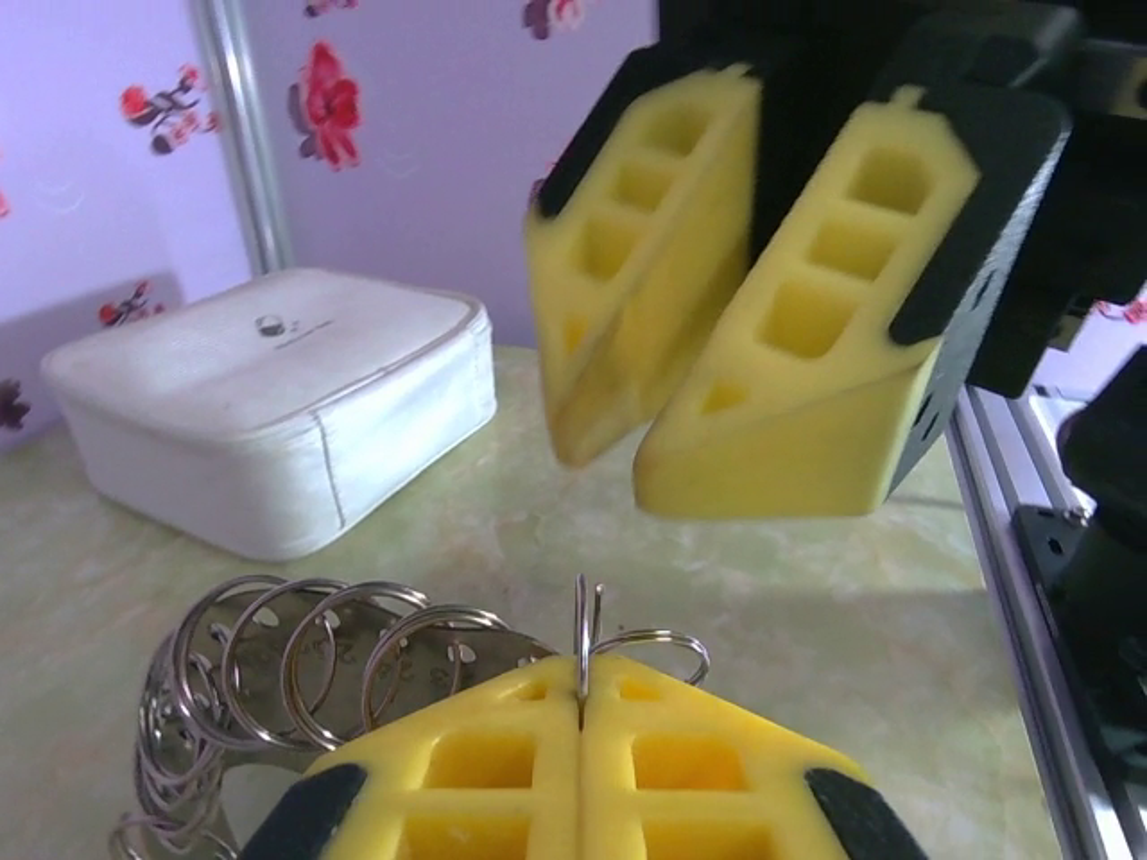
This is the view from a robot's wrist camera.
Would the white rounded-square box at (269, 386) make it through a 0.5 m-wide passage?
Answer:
yes
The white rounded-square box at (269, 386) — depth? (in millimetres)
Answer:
The white rounded-square box at (269, 386) has a depth from the camera of 435 mm.
